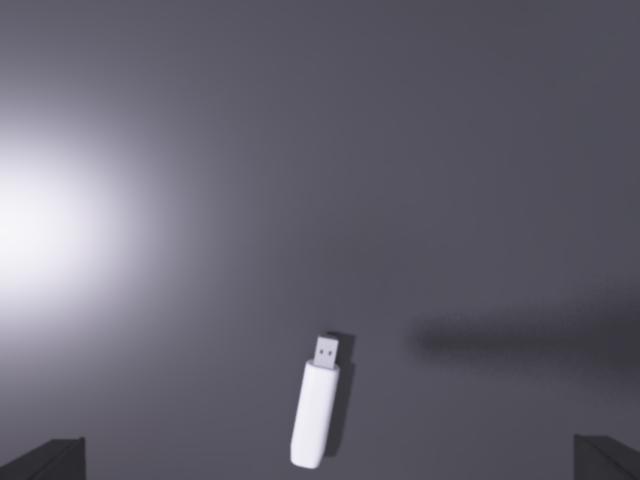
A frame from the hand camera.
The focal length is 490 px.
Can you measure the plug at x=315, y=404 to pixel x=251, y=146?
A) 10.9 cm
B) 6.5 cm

A

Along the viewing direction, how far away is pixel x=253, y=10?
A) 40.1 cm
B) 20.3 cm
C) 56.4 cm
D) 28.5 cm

B

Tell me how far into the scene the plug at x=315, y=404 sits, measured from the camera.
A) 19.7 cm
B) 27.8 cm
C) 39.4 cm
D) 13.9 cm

A

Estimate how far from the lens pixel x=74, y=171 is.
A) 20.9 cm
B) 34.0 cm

A

